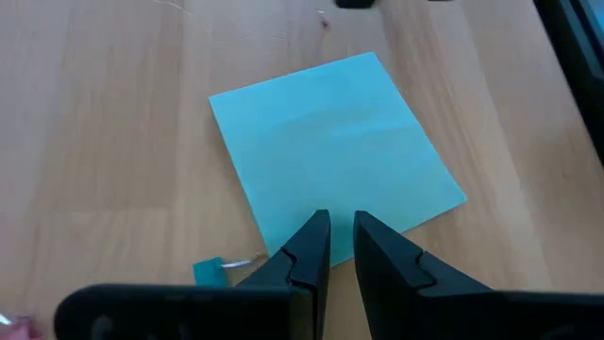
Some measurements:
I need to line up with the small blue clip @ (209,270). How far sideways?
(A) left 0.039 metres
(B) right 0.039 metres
A
